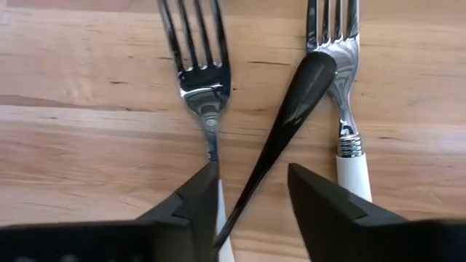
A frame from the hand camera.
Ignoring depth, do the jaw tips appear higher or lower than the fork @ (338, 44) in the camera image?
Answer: lower
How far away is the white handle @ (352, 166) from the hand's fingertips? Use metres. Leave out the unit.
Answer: 0.041
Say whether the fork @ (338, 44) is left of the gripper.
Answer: no
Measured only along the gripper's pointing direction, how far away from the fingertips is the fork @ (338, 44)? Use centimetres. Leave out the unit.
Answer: 1.6
